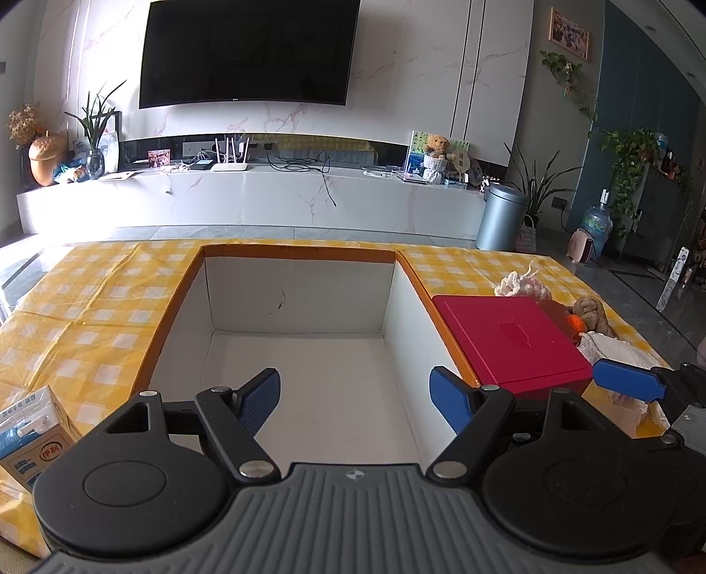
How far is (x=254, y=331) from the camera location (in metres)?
0.360

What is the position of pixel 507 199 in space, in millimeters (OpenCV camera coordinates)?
(837, -522, 1612)

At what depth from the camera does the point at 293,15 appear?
1219 millimetres

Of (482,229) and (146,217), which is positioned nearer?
(146,217)

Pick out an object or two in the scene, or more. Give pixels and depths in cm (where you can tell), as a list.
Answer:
- yellow checked tablecloth (88, 309): 35.4 cm
- open cardboard box (305, 380): 31.7 cm
- milk carton (33, 437)

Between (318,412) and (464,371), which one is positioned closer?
(464,371)

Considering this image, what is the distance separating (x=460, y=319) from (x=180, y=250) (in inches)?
19.41

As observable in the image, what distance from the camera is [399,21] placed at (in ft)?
4.530

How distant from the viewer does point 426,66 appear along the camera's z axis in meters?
1.552

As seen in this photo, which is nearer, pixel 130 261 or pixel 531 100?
pixel 130 261

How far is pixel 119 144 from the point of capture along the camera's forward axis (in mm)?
1485

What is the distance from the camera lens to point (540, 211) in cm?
219.4

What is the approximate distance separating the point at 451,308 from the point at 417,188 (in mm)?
1608

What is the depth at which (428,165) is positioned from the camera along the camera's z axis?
1777 millimetres

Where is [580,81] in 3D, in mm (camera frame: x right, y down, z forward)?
(1690, -1595, 1630)

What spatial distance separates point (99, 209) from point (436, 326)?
6.596 ft

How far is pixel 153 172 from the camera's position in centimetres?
148.1

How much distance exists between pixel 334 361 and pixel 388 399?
0.072 meters
